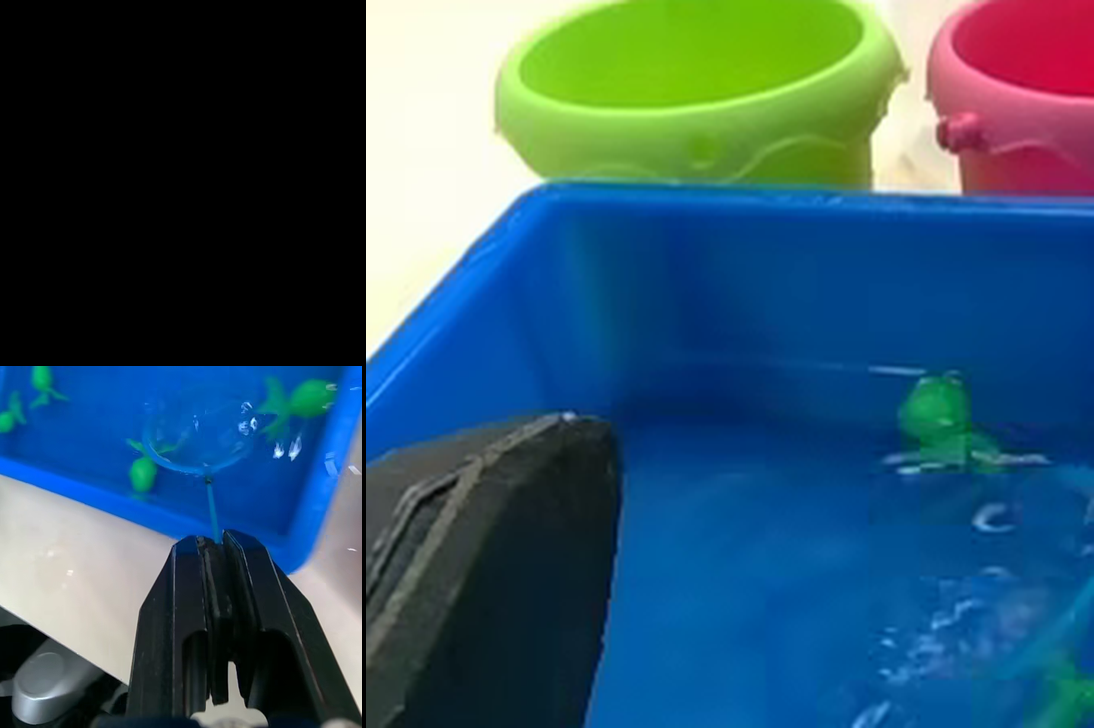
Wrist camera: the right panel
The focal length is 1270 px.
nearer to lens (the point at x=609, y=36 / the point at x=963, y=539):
The point at x=963, y=539
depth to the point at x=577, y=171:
0.36 metres
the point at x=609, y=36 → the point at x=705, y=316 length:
0.13 metres
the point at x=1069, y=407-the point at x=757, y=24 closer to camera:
The point at x=1069, y=407
